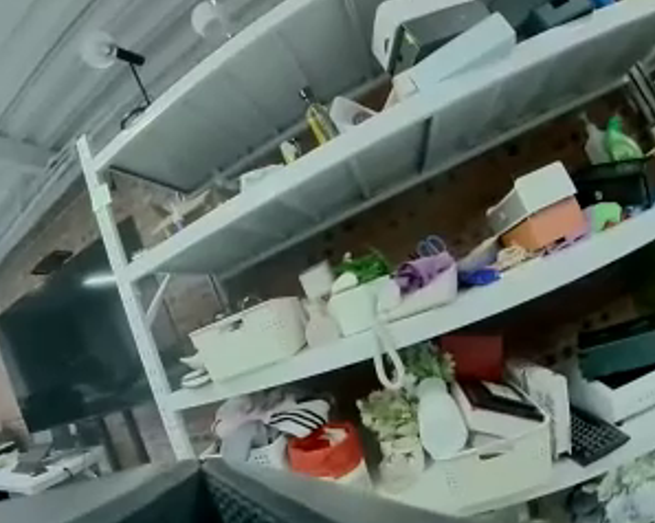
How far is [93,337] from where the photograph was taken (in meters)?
1.048

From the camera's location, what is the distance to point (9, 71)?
110.3 centimetres

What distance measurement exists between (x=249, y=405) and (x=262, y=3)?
1.759 meters

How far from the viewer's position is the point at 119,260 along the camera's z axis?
2.839 ft

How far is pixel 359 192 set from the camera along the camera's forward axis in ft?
3.932

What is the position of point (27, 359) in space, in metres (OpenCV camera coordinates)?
(-1.407, 0.465, 1.115)

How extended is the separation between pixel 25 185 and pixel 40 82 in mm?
1048

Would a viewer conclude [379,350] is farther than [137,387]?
No

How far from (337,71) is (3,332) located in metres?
1.983

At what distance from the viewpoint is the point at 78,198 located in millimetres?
1718

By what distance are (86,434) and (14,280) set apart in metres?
1.460

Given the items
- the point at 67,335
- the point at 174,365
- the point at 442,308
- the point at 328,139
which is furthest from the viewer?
the point at 67,335

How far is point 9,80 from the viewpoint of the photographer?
1143 mm

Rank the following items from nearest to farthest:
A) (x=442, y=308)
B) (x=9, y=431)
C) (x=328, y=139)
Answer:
(x=442, y=308) < (x=328, y=139) < (x=9, y=431)

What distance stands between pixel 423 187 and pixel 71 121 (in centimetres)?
210.9

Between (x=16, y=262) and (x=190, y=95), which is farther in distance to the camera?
(x=16, y=262)

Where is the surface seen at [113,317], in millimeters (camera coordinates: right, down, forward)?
(-773, 201, 1033)

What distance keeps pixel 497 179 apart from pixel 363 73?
605 mm

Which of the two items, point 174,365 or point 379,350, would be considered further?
point 174,365

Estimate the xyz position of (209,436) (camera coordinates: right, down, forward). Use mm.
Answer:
(-535, 869, 1438)

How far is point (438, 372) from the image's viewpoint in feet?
2.802

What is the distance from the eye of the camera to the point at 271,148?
1384mm

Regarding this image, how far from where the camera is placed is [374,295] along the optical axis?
0.799 metres
